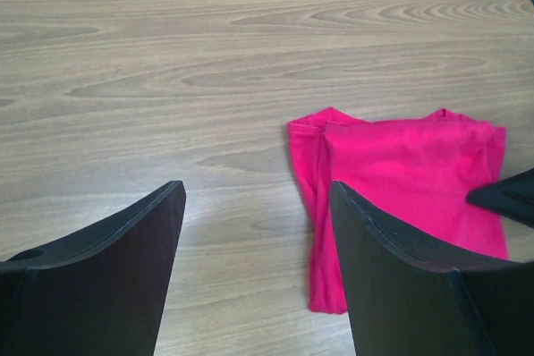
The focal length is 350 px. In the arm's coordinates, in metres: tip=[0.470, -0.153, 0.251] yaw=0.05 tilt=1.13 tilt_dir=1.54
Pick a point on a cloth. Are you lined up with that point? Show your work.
Cloth: at (416, 167)
Spot straight below the gripper: (228, 217)
Error right in the picture ≈ 0.199 m
Error up in the picture ≈ 0.052 m
Picture right, in the arm's axes = (cos(yaw), sin(yaw)) = (cos(0.05), sin(0.05)) = (0.999, 0.050)
Picture up, in the arm's axes = (-sin(yaw), cos(yaw)) = (-0.050, 0.999)
Move = error right × picture right + error up × picture up = 0.199 × (0.999, 0.050) + 0.052 × (-0.050, 0.999) = (0.196, 0.062) m
Target = tip + move = (0.470, -0.153) + (0.196, 0.062) = (0.666, -0.091) m
Distance to move = √(0.196² + 0.062²) = 0.206 m
Lined up (within 0.02 m)? 0.206 ≥ 0.02, so no
